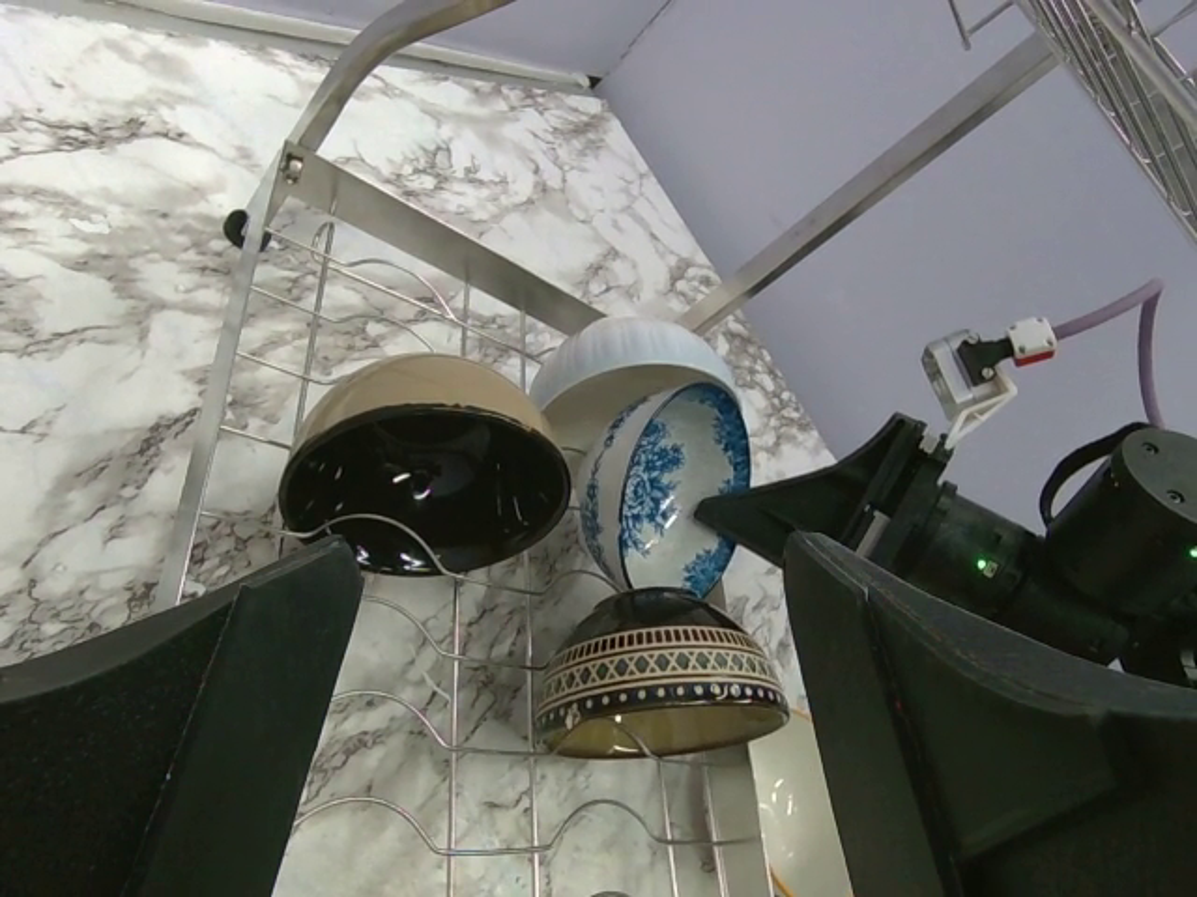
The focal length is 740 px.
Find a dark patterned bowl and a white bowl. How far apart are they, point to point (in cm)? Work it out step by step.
Dark patterned bowl: at (659, 671), depth: about 28.4 cm
White bowl: at (676, 447), depth: about 41.1 cm
Offset in the image plane: about 9.1 cm
Depth offset = 41.1 - 28.4 = 12.7 cm
Distance = sqrt(offset in the image plane^2 + depth offset^2) = sqrt(9.1^2 + 12.7^2) = 15.6 cm
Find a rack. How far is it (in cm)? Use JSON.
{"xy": [462, 817], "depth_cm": 33.4}
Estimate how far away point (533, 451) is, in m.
0.29
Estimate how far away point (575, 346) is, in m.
0.37
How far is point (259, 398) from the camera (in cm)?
35.7
